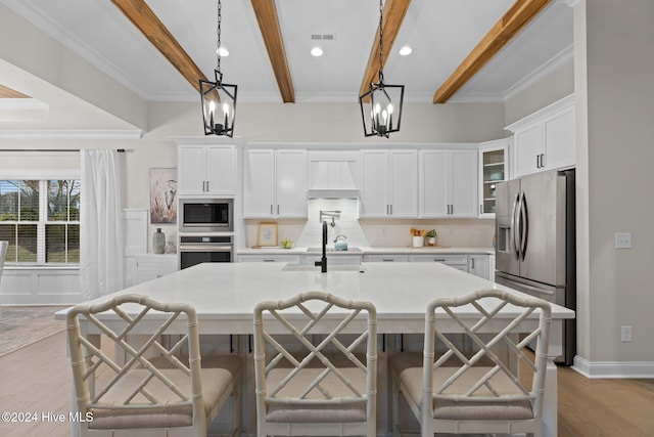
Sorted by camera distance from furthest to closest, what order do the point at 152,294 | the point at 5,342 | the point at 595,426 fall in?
the point at 5,342 → the point at 595,426 → the point at 152,294

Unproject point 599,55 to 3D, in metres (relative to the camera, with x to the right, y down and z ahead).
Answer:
(2.20, -1.31, 2.98)

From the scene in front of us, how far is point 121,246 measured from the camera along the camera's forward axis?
525 cm

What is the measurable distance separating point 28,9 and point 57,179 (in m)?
3.17

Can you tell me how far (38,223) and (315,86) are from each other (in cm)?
470

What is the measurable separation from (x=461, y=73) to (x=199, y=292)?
376 cm

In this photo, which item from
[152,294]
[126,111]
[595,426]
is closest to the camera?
[152,294]

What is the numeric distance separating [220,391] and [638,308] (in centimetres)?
325

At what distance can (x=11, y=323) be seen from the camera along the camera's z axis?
4512 millimetres

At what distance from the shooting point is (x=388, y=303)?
1.66 m

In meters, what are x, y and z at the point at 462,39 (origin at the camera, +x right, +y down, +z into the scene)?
(1.33, -1.75, 3.62)

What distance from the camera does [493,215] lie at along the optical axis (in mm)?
4875

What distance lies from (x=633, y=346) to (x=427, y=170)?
2873mm

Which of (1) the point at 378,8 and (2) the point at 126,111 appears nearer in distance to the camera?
(1) the point at 378,8

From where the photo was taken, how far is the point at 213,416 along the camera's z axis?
145 centimetres

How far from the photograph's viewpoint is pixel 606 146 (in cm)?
296

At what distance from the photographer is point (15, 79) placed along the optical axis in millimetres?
3326

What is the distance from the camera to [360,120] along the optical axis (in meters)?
5.29

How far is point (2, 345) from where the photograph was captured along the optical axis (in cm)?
371

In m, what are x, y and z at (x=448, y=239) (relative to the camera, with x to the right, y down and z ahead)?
(1.74, 0.31, 5.31)

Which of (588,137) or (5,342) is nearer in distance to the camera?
(588,137)

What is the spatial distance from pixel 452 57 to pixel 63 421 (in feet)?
15.1
